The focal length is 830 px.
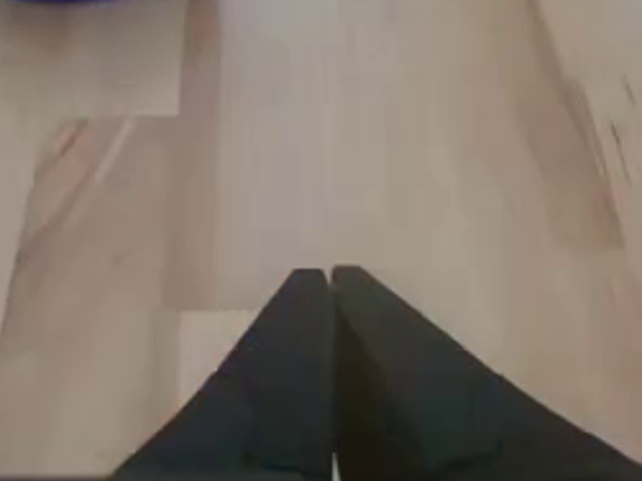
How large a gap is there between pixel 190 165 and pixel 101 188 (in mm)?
30

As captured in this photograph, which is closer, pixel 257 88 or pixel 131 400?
pixel 131 400

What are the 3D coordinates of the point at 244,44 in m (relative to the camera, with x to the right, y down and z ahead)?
(-0.029, -0.073, 0.306)

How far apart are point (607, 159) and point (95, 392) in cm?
17.6

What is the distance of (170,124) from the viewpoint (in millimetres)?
283

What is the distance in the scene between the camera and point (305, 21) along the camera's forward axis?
0.32m

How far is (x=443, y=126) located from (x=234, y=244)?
0.278ft

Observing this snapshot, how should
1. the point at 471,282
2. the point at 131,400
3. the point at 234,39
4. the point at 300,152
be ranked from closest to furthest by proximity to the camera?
the point at 131,400 → the point at 471,282 → the point at 300,152 → the point at 234,39

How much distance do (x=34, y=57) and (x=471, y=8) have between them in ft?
0.55

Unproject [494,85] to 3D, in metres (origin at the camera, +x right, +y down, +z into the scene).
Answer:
(0.061, -0.055, 0.298)

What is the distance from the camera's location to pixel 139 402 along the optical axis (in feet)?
0.73

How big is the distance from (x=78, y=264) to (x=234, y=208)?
0.05 metres

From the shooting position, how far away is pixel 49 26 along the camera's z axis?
12.24 inches

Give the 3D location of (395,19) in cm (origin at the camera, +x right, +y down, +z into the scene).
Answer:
(2.8, -8.5, 31.7)

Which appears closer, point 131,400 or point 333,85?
point 131,400

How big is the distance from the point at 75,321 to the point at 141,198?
0.155 ft

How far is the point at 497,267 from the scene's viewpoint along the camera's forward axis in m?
0.25

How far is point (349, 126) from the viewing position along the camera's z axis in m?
0.28

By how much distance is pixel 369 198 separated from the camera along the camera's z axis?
267mm

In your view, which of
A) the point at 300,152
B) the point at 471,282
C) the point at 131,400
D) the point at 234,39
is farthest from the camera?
the point at 234,39

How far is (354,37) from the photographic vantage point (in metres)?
0.31

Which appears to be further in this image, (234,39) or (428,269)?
(234,39)

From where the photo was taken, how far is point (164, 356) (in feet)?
0.76
